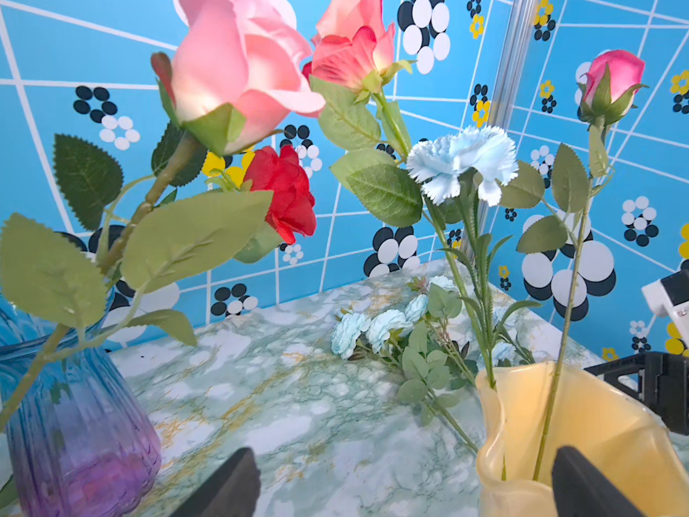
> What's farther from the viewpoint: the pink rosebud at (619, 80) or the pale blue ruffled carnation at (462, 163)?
the pink rosebud
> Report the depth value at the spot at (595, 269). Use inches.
26.0 in
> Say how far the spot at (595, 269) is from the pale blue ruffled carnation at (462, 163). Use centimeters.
62.6 cm
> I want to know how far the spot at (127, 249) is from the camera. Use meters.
0.168 m
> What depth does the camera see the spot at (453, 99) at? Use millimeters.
702 mm
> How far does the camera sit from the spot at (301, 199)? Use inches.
11.7 in
